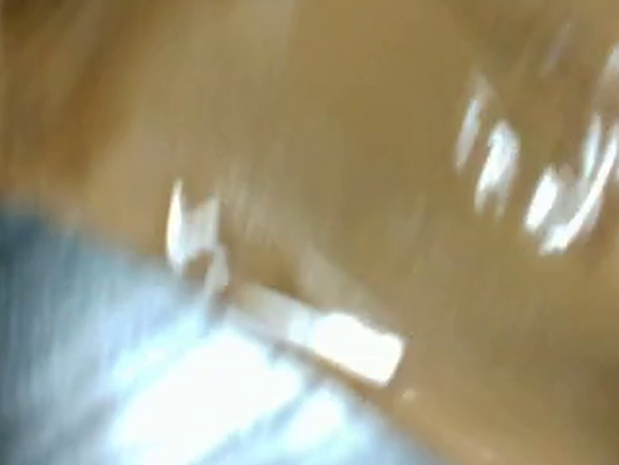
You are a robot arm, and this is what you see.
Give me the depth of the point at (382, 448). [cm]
About 14.3 centimetres

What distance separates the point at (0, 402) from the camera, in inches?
About 5.0 inches

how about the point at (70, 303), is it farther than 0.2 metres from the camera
Nope

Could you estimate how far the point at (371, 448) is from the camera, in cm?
About 14.2 centimetres

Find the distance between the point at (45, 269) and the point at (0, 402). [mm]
About 17 millimetres

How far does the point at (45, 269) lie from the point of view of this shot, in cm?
About 12.2 centimetres

